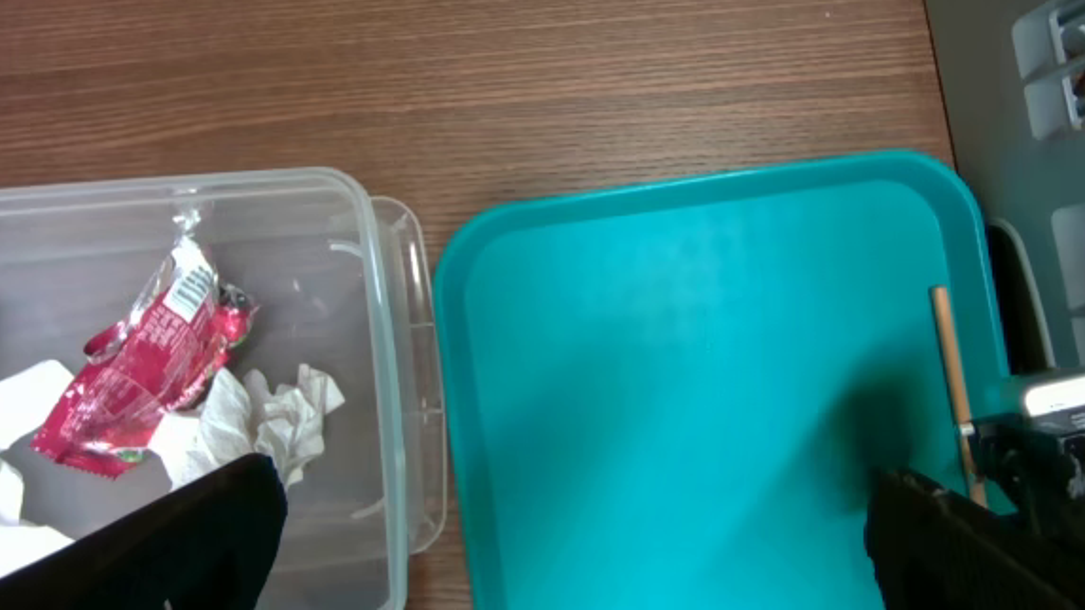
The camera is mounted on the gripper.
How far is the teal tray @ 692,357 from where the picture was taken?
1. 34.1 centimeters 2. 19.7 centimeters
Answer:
1.
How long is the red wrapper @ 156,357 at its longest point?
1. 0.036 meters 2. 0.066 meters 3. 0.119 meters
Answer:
3.
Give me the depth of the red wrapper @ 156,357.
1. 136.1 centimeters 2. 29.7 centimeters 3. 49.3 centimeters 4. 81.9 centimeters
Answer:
2.
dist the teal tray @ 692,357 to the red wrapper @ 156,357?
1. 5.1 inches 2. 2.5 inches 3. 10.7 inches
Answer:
3.
